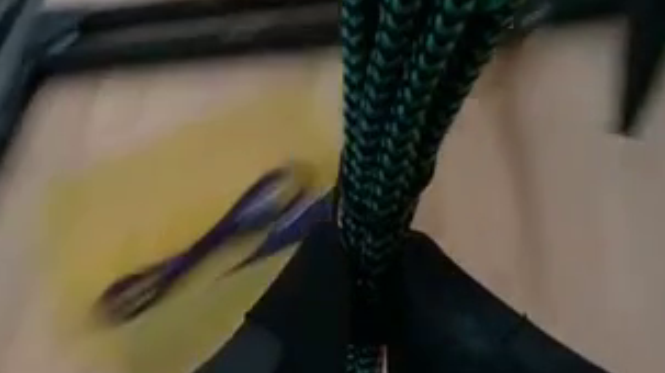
1. How far does the camera sit from the surface at (148, 336)? Use a full sentence.
The camera is separated from the surface at (148, 336) by 426 mm.
2. How far apart, point to point, are the surface at (420, 257) and the surface at (578, 229)? Use a full sentence.
The Euclidean distance from the surface at (420, 257) to the surface at (578, 229) measures 354 mm.
3. Estimate depth: the surface at (420, 257). Use a full sentence.
The camera depth at the surface at (420, 257) is 95 mm.
4. Distance from camera to the surface at (578, 229): does it exceed 1000 mm? Answer yes or no.
No
5. Estimate how far from the lens the surface at (663, 299) is. Use a full sentence.
By my estimate, the surface at (663, 299) is 387 mm from the camera.
